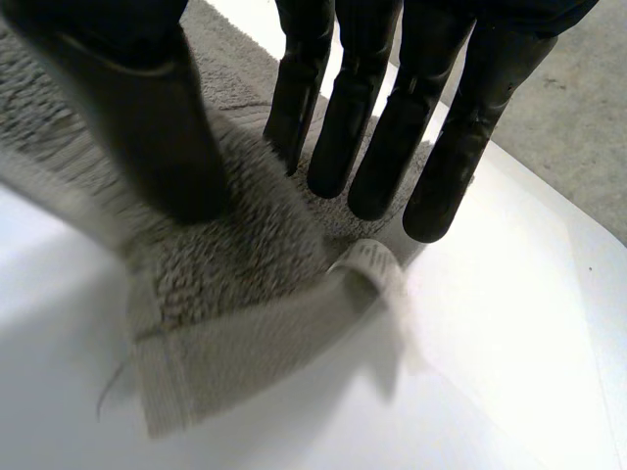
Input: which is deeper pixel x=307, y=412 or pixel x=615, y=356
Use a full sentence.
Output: For pixel x=307, y=412 versus pixel x=615, y=356, the deeper object is pixel x=615, y=356.
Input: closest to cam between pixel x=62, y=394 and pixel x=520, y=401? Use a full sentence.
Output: Of the two, pixel x=62, y=394 and pixel x=520, y=401, the one nearest the camera is pixel x=62, y=394.
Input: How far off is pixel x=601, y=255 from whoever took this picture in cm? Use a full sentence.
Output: The distance from the camera to pixel x=601, y=255 is 42.8cm.
